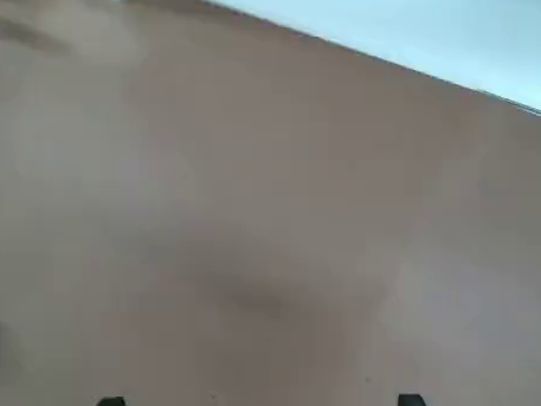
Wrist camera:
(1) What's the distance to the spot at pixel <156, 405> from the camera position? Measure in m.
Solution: That's 0.461 m.
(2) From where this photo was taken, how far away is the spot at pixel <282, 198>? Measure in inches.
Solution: The spot at pixel <282, 198> sits about 18.9 in away.
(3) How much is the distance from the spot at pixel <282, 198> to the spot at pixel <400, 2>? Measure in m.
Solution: My estimate is 0.237 m.
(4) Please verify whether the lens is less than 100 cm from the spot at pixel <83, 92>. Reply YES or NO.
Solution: YES.
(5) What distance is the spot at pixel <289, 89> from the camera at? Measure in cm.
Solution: That's 50.3 cm.
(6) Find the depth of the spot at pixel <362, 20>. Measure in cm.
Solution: Around 48.8 cm.
